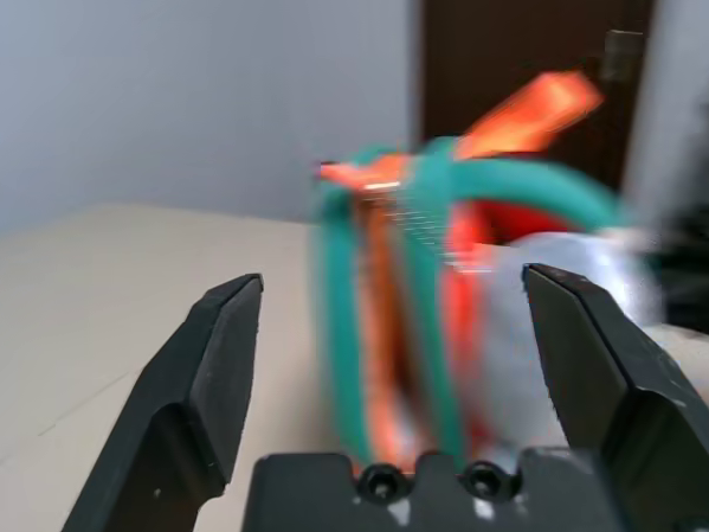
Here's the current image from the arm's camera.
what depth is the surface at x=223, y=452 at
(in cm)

9.0 cm

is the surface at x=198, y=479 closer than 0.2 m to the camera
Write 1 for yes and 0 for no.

1

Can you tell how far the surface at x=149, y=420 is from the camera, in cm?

7.4 cm

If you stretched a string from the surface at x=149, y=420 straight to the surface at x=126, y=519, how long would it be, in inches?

0.6 in

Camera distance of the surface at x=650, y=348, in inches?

3.2 in

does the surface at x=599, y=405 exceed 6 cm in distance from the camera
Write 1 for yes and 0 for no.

1

